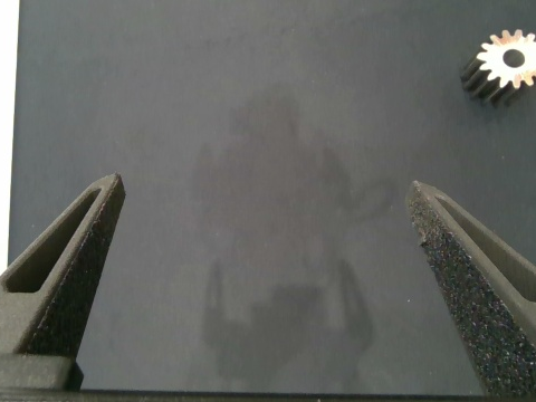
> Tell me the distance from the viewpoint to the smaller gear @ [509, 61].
11.4 in.
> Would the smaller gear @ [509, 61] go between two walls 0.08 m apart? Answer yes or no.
Yes.
